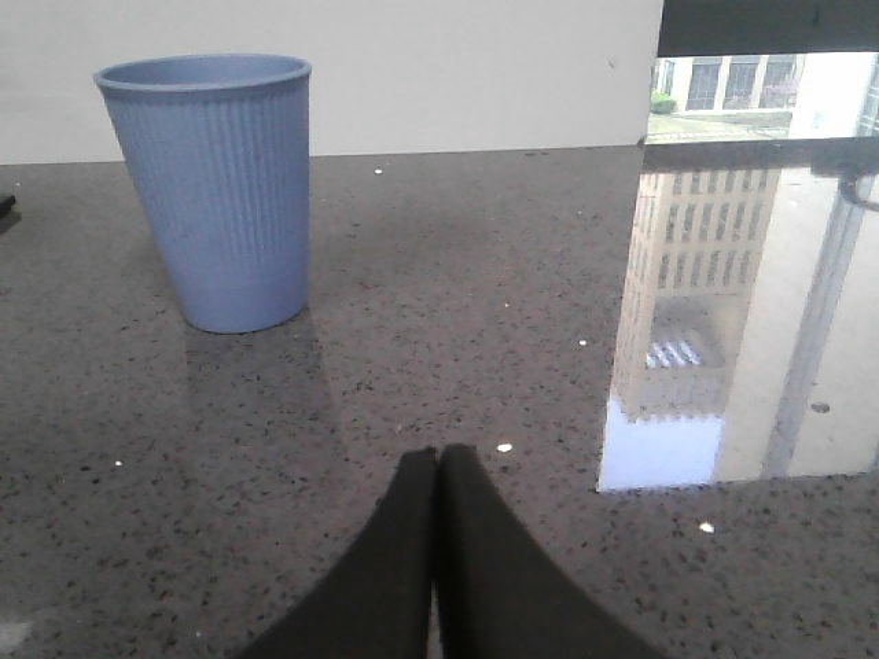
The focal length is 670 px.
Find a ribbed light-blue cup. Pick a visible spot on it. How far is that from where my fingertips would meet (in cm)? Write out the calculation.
Where the fingertips would meet: pixel (448, 497), depth ≈ 11.7 cm
Ribbed light-blue cup: pixel (221, 187), depth ≈ 25.6 cm
Ahead = object depth - fingertip depth = 25.6 - 11.7 = 13.9 cm
Right of the fingertips ≈ -8.5 cm
Down from the fingertips ≈ -8.0 cm
Distance = sqrt(ahead^2 + right^2 + down^2) = sqrt(13.9^2 + (-8.5)^2 + (-8.0)^2) = 18.2 cm
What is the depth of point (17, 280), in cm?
35.1
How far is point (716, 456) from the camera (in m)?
0.23
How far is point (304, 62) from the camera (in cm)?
27.9
